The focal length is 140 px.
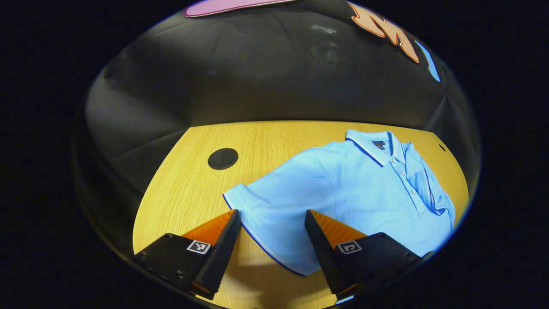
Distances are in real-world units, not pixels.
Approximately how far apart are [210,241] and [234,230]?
0.038m

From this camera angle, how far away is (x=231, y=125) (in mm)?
304

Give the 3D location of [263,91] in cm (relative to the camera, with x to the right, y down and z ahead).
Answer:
(-2.4, -15.7, 25.0)

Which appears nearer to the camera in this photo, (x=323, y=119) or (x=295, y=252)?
(x=295, y=252)

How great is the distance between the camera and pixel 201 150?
240mm

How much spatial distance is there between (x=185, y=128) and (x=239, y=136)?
16.9 cm

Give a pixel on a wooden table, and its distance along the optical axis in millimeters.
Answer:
[193,189], 176 millimeters

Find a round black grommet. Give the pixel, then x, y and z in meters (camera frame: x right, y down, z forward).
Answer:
(223, 158), at (-0.090, 0.000, 0.225)

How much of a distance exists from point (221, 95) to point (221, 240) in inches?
11.46

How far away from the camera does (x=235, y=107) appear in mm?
275

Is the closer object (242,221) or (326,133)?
(242,221)

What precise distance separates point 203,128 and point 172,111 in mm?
105

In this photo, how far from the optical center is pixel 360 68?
19.3cm

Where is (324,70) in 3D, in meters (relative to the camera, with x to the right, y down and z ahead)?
(0.101, -0.203, 0.211)

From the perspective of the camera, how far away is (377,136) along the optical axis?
258 mm

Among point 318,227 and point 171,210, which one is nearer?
point 318,227

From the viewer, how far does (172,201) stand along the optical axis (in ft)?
0.506

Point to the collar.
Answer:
(373, 148)

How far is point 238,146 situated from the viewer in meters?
0.249

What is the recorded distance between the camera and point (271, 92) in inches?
9.94
